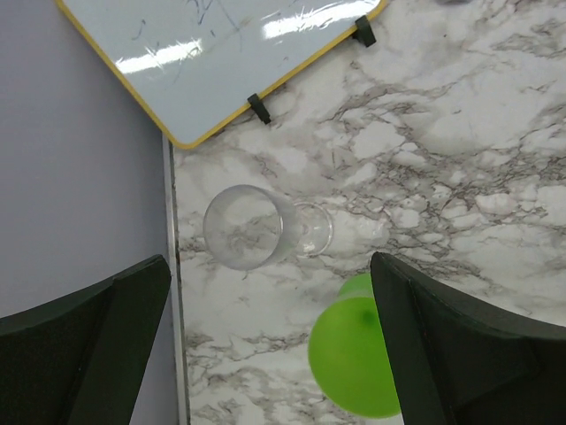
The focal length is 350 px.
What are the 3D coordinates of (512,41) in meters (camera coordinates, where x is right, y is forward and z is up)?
(0.245, 0.371, 0.190)

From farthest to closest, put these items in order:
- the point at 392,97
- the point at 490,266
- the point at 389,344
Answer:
the point at 392,97 → the point at 490,266 → the point at 389,344

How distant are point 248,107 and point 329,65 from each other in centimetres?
11.1

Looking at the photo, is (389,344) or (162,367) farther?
(162,367)

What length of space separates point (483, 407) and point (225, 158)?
0.412 meters

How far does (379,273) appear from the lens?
5.45 inches

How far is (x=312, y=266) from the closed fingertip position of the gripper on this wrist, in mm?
270

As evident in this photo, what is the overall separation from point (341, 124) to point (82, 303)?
0.369 metres

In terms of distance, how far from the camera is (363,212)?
1.319ft

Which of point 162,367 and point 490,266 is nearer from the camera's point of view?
point 490,266

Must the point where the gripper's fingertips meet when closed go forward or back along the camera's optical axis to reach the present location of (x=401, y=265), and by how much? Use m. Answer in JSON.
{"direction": "back", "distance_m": 0.025}

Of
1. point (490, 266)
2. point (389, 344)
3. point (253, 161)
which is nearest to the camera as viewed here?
point (389, 344)

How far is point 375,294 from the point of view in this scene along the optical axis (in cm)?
14.5

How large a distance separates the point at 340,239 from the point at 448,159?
149 mm

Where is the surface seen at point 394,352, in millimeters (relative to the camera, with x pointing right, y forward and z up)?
(38, 121, -48)

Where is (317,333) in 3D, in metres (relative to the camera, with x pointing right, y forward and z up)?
(0.022, 0.245, -0.082)

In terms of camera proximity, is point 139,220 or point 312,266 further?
point 139,220

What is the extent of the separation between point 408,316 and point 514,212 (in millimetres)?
329

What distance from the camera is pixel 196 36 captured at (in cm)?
37.9

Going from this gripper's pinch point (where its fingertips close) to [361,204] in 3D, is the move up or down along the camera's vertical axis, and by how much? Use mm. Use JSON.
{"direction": "up", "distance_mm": 33}

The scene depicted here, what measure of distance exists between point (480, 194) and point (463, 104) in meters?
0.101

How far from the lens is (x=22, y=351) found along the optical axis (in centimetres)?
6.6

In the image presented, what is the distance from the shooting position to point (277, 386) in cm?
41.8

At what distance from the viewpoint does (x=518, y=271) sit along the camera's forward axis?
0.360 meters

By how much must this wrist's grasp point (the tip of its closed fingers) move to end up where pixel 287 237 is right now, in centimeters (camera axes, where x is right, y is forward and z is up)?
(0.8, 7.6, 0.5)

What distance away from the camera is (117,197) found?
0.414 metres

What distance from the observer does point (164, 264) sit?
0.472 ft
